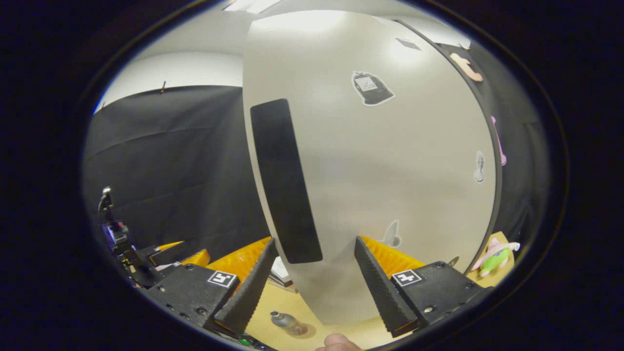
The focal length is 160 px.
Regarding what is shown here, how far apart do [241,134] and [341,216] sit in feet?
2.908

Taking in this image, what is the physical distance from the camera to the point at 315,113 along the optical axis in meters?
0.141

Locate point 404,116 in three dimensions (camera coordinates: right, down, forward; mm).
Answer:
(101, -79, 138)

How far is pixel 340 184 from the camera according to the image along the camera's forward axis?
0.146 metres

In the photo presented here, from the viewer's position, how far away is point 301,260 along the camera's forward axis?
151 millimetres

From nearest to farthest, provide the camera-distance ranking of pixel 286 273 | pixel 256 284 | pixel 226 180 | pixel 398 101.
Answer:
pixel 256 284
pixel 398 101
pixel 286 273
pixel 226 180

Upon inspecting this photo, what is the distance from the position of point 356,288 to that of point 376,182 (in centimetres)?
16.3

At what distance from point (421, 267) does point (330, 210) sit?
0.101 m

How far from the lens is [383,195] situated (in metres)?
0.145

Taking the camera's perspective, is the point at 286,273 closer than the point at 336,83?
No

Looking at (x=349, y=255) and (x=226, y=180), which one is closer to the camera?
(x=349, y=255)

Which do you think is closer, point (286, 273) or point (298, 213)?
point (298, 213)

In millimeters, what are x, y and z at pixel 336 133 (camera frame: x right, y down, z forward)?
(22, -49, 142)

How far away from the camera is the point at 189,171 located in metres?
0.612

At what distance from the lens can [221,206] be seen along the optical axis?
27.11 inches

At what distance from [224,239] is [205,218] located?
0.154 metres

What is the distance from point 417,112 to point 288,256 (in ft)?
0.775

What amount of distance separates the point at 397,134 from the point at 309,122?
92 millimetres

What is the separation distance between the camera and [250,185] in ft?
2.664

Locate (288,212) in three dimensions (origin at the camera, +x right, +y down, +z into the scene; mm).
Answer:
(-24, 36, 146)

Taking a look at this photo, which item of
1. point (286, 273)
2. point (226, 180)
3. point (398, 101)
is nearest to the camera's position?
point (398, 101)

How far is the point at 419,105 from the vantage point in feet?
0.448

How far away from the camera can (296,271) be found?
6.04 inches
